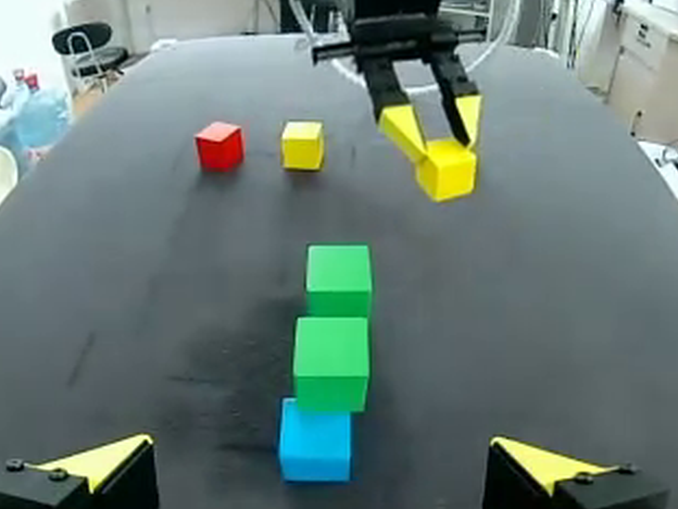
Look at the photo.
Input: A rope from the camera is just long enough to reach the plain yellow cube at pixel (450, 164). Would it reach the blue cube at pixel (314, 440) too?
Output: yes
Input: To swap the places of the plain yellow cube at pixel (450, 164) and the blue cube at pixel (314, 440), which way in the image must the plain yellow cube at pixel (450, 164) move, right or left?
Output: left
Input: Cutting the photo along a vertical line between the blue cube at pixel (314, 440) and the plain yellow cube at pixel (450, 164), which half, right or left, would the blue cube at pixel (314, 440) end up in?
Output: left
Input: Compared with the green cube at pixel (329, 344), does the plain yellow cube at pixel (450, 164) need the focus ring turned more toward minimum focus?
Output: no
